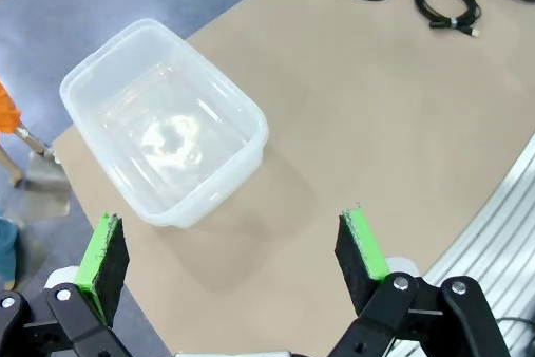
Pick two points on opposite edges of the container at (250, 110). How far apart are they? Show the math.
Actual size ≈ 21.5 cm
Opposite edges: (104, 170), (223, 73)
Size in the image = sqrt((223 - 104)^2 + (170 - 73)^2) = 154 px
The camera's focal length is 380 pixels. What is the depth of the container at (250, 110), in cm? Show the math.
Depth = focal length * actual size / size in the image = 380 * 21.5 / 154 = 53.1 cm
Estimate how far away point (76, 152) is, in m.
0.674
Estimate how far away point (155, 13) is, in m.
2.200
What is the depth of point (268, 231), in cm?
53.4
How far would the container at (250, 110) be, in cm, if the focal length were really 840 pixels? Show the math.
Depth = focal length * actual size / size in the image = 840 * 21.5 / 154 = 117.3 cm
